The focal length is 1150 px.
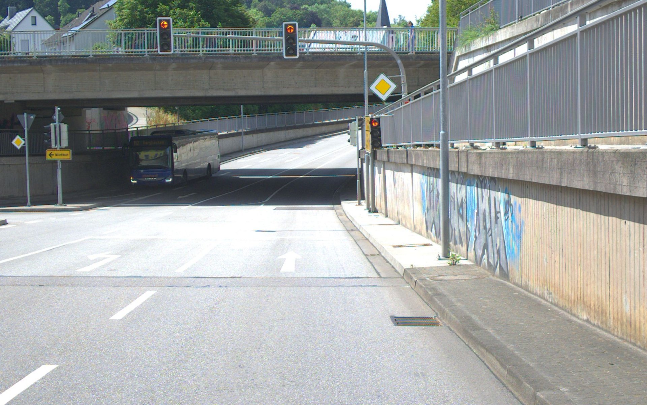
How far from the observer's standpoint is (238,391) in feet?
26.9

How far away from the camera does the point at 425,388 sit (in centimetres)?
837

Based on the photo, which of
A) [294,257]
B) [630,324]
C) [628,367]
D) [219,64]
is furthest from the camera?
[219,64]

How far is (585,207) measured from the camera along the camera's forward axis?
10.7 meters

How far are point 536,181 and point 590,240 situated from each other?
80.9 inches

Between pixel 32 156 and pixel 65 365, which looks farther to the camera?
pixel 32 156

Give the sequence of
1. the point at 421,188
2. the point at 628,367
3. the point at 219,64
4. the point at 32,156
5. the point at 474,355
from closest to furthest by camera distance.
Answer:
the point at 628,367
the point at 474,355
the point at 421,188
the point at 219,64
the point at 32,156

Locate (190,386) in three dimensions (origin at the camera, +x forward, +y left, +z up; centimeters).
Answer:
(842, 96, -136)

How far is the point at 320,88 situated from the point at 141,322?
141ft

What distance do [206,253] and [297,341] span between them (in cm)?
1232

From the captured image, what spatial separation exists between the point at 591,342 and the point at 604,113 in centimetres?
210

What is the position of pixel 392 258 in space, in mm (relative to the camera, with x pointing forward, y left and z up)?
(21551, -1332, -1109)

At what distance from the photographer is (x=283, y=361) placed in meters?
9.61

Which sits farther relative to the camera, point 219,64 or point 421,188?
point 219,64

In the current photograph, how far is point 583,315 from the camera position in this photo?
428 inches

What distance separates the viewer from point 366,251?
75.8 ft

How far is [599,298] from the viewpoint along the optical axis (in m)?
10.3

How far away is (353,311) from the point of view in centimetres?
1324

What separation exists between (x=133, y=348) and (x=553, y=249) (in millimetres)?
4639

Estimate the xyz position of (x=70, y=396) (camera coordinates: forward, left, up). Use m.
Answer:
(8.01, 1.74, -1.36)

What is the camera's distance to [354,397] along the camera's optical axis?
8.08m

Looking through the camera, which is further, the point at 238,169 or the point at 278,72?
the point at 238,169

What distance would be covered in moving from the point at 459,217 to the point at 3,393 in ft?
42.9
